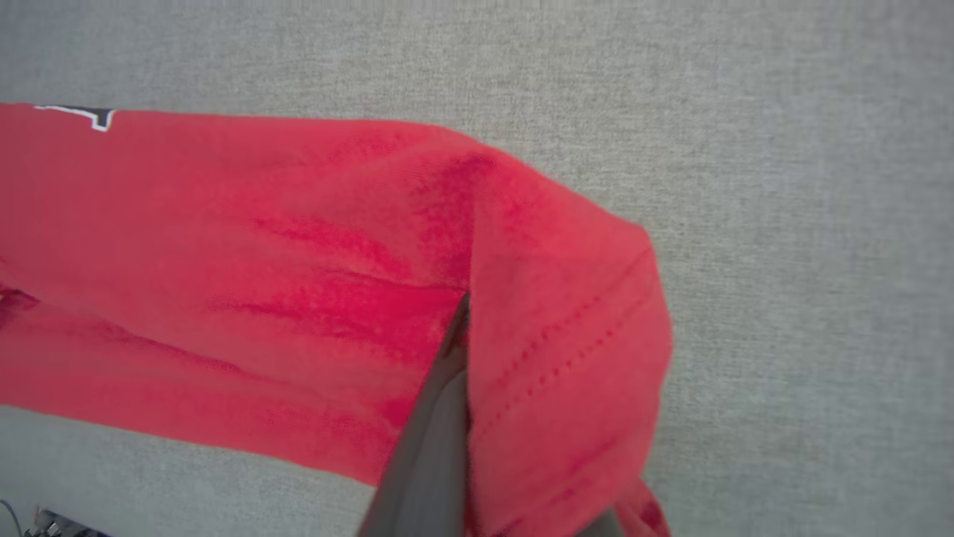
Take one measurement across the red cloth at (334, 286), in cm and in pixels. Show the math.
True size ≈ 13.2 cm
Edges: (327, 469), (342, 121)
Size in pixels = √((342 − 327)² + (469 − 121)²) = 348 px
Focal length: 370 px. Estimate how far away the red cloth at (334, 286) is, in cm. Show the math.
Distance from the camera = focal length × true size / size in pixels = 370 × 13.2 / 348 = 14.0 cm
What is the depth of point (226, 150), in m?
0.142
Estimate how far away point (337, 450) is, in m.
0.141
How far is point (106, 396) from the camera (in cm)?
16.4
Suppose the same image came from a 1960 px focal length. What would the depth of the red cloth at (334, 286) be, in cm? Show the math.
Distance from the camera = focal length × true size / size in pixels = 1960 × 13.2 / 348 = 74.3 cm
